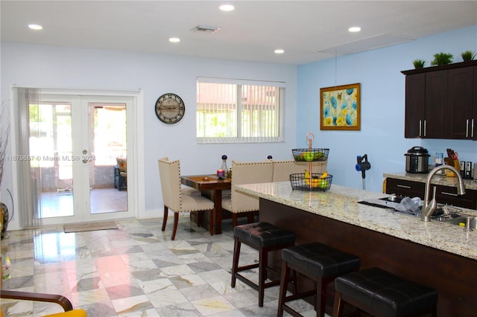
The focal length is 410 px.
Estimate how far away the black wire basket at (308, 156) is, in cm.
328.1
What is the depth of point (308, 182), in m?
3.47
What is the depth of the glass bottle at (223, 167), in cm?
578.9
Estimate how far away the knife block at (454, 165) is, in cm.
456.2
